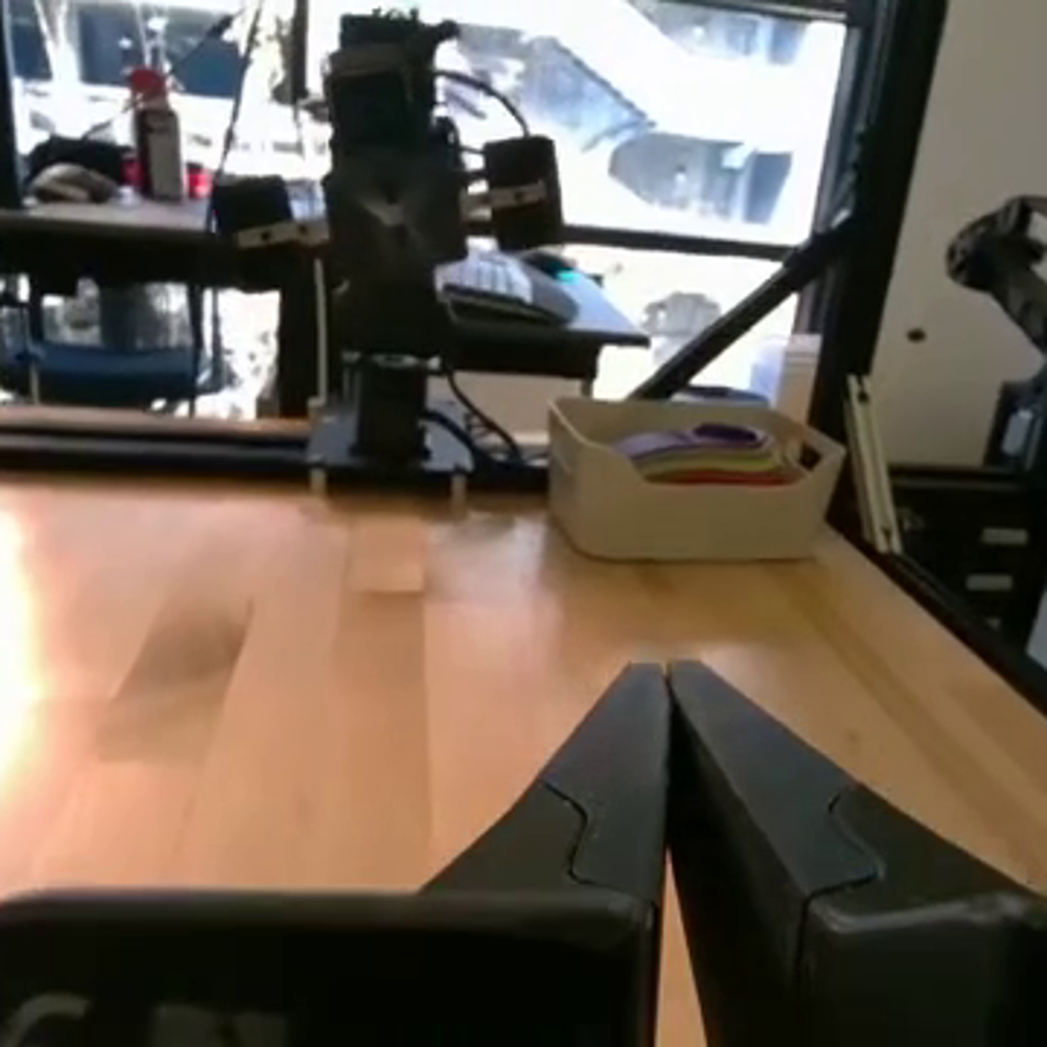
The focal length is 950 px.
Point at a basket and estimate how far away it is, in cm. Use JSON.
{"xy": [629, 519], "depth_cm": 62.8}
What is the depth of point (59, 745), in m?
0.393
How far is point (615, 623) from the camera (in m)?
0.556
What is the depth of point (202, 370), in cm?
276.5
